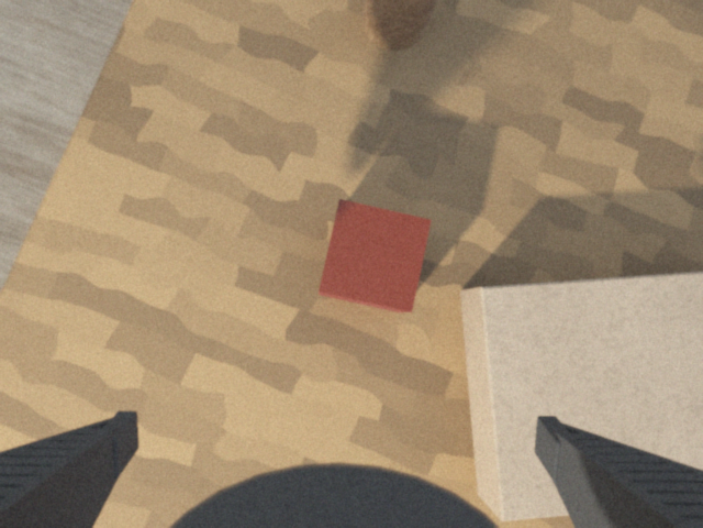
> Estimate, in the real 3D scene, the distance from the box at pixel (580, 375) to the cube at pixel (375, 256).
A: 8.4 cm B: 4.0 cm
A
> what depth is the cube at pixel (375, 256) at
A: 10.7 cm B: 72.7 cm C: 20.3 cm D: 38.4 cm
C
> In this photo, does the surface at (336, 221) lie less than 50 cm from the point the shot was taken from?
A: No B: Yes
B
> How far from the camera would you say the surface at (654, 69) is?
A: 25.0 cm B: 225.1 cm C: 108.3 cm D: 52.1 cm
A
> Which would the camera see as farther away: the box at pixel (580, 375) or the surface at (445, 294)?
A: the box at pixel (580, 375) B: the surface at (445, 294)
B
> Range to the surface at (668, 391)?
A: 20.6 cm B: 44.8 cm C: 9.5 cm
A
